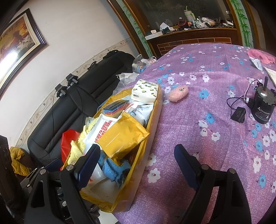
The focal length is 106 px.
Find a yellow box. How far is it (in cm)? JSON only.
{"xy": [153, 120], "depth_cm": 20.0}
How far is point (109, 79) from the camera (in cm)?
120.0
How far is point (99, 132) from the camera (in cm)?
20.7
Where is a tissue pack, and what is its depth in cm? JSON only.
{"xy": [146, 91], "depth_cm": 22.8}
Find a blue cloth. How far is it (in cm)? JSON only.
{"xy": [112, 167], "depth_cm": 14.7}
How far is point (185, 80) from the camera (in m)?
0.294
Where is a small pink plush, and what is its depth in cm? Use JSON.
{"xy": [178, 94], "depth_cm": 23.7}
